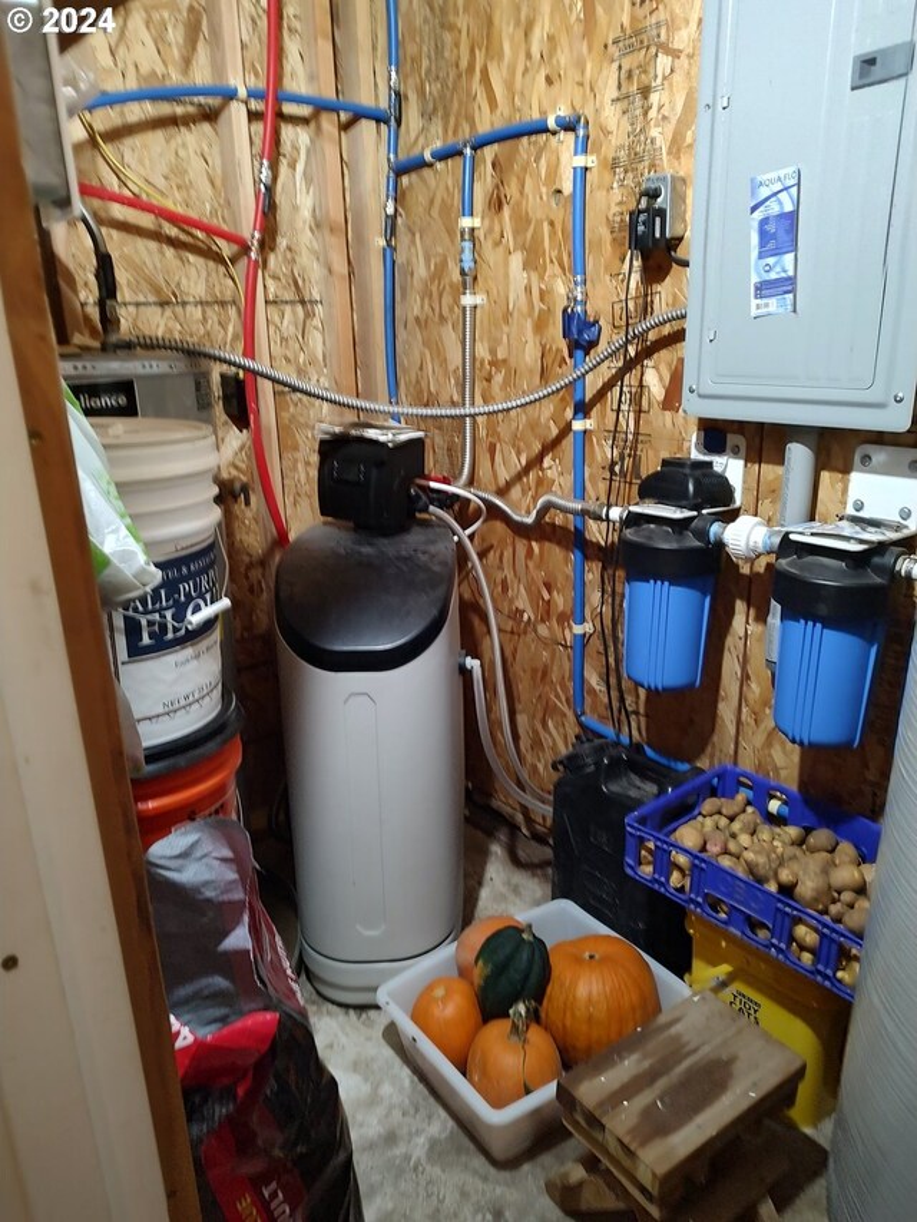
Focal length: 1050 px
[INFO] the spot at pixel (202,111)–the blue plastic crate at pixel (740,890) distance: 165.0cm
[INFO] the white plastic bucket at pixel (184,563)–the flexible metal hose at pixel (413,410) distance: 67.5cm
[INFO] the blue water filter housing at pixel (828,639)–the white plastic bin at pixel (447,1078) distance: 83.0cm
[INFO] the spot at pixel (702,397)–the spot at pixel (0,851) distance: 115.6cm
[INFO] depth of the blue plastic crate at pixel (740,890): 146.4cm
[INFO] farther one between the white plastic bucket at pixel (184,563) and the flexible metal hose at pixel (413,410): the flexible metal hose
